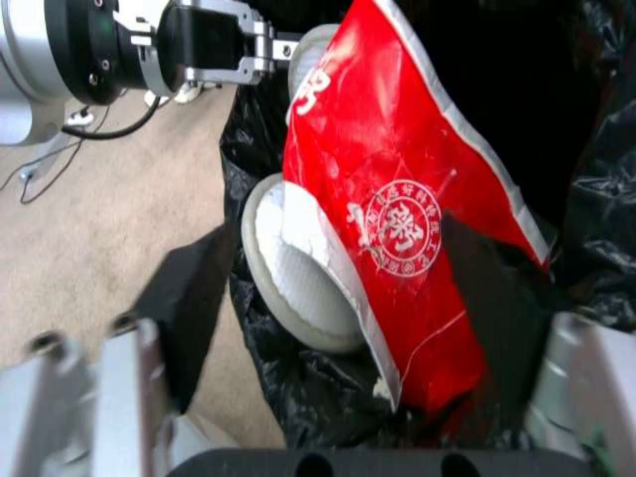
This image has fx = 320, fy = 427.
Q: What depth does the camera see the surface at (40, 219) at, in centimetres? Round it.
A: 124 cm
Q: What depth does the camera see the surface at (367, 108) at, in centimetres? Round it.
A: 17 cm
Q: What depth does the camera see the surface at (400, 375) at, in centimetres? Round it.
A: 18 cm
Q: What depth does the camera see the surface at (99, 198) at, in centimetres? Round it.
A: 115 cm
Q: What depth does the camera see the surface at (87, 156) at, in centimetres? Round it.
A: 139 cm
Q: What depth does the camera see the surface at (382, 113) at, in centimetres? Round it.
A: 16 cm
